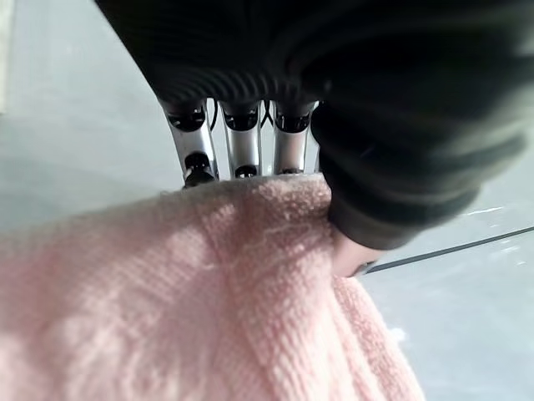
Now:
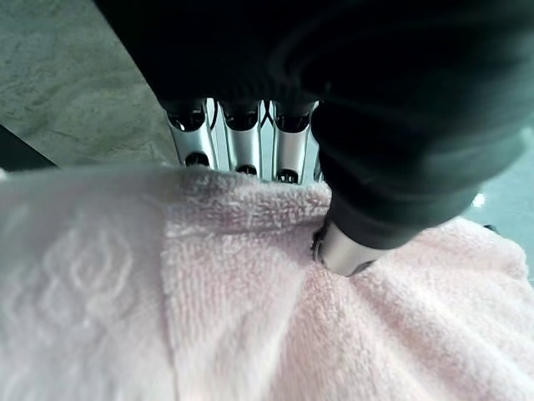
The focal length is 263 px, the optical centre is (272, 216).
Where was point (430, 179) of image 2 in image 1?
on the gripper
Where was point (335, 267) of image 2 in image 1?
moved
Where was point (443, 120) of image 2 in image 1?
on the gripper
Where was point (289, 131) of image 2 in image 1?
on the gripper
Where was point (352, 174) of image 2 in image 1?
on the gripper
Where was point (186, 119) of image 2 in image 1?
on the gripper
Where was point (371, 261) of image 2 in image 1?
on the gripper
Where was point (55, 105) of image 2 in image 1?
out of view
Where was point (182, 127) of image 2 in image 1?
on the gripper
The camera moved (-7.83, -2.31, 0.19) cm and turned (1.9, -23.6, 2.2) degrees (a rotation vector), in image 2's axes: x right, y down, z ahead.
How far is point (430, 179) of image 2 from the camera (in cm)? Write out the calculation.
Match in image 1: it moves with the camera, so can't triangulate
Estimated depth ≈ 5.5 cm
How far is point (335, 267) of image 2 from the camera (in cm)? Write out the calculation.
Match in image 1: it moved, so can't triangulate
Estimated depth ≈ 10.2 cm
